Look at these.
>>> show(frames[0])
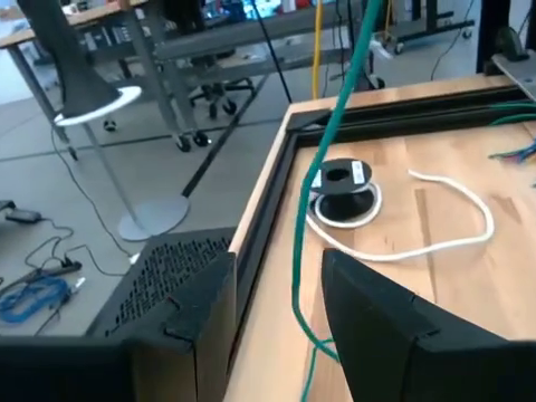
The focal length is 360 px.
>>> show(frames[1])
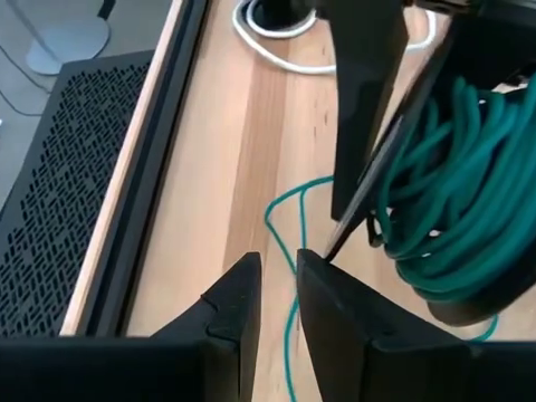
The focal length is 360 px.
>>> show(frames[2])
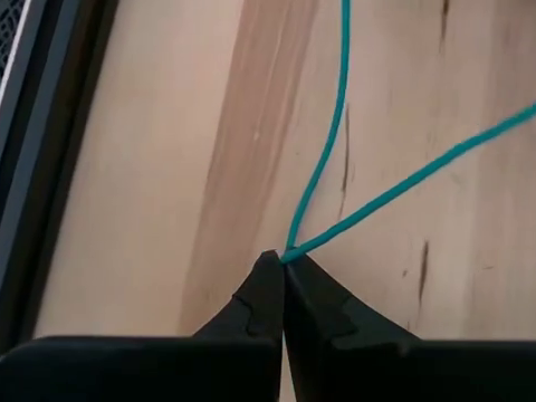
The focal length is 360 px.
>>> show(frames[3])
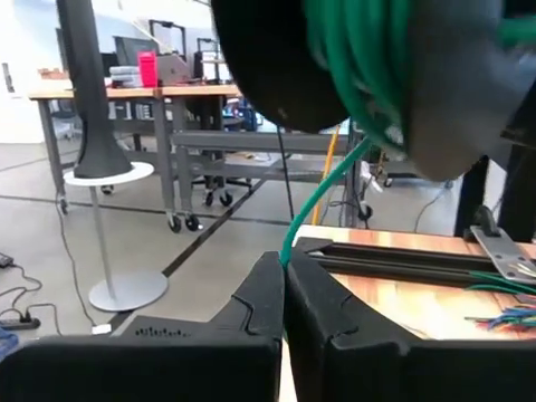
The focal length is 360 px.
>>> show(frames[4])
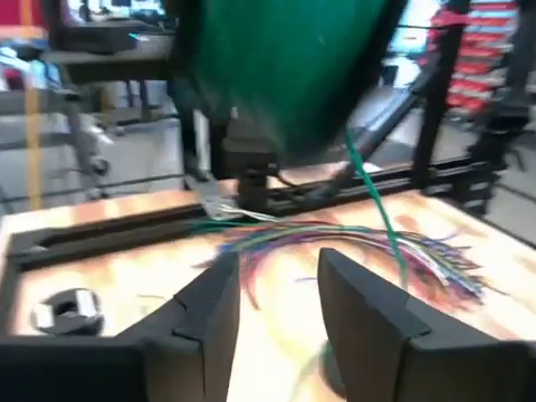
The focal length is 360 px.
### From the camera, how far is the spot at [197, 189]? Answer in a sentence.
The distance from the camera to the spot at [197, 189] is 67 cm.

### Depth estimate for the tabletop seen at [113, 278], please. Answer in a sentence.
The tabletop seen at [113, 278] has a depth from the camera of 47 cm.

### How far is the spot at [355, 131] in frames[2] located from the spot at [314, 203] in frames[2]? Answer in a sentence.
Going straight from the spot at [355, 131] in frames[2] to the spot at [314, 203] in frames[2] covers 3 cm.

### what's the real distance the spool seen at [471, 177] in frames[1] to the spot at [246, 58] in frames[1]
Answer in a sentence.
The actual distance between the spool seen at [471, 177] in frames[1] and the spot at [246, 58] in frames[1] is close to 26 cm.

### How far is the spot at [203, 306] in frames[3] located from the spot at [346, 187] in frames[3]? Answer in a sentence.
Measured point to point, the spot at [203, 306] in frames[3] and the spot at [346, 187] in frames[3] are 103 cm apart.

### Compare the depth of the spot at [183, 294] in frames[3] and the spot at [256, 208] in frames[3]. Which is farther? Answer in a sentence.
Of the spot at [183, 294] in frames[3] and the spot at [256, 208] in frames[3], the more remote from the camera is the spot at [256, 208] in frames[3].

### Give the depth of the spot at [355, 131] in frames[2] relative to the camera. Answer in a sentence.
From the lens, the spot at [355, 131] in frames[2] is about 12 cm away.

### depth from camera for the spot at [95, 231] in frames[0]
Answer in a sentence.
Seen from the camera, the spot at [95, 231] in frames[0] lies at a depth of 192 cm.

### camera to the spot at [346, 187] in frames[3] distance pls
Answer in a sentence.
The depth of the spot at [346, 187] in frames[3] is 210 cm.

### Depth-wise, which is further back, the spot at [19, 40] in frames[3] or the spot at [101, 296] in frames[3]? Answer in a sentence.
Of the spot at [19, 40] in frames[3] and the spot at [101, 296] in frames[3], the one with the larger depth is the spot at [19, 40] in frames[3].

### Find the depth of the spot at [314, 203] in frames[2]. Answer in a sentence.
As far as I can tell, the spot at [314, 203] in frames[2] is 12 cm from the camera.

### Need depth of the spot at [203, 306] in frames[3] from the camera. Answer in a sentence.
Measured from the camera, the spot at [203, 306] in frames[3] is 172 cm away.

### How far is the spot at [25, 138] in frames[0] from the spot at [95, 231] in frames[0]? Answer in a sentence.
The spot at [95, 231] in frames[0] lies at a distance from the spot at [25, 138] in frames[0] of about 253 cm.

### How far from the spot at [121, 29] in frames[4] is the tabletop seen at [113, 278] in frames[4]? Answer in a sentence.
Measured point to point, the tabletop seen at [113, 278] in frames[4] and the spot at [121, 29] in frames[4] are 56 cm apart.

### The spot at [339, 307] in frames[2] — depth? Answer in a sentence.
Seen from the camera, the spot at [339, 307] in frames[2] lies at a depth of 7 cm.

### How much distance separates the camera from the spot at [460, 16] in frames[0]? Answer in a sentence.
The spot at [460, 16] in frames[0] sits 307 cm from the camera.

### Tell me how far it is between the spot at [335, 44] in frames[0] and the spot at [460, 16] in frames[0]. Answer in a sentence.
From the spot at [335, 44] in frames[0] to the spot at [460, 16] in frames[0] it is 171 cm.

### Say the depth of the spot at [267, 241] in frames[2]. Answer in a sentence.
From the lens, the spot at [267, 241] in frames[2] is about 12 cm away.

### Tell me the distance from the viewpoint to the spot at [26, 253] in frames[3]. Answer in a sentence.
Along the camera's viewing axis, the spot at [26, 253] in frames[3] is 223 cm out.

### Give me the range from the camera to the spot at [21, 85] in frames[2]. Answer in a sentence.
The spot at [21, 85] in frames[2] has a depth from the camera of 12 cm.

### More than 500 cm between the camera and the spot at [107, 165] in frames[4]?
No

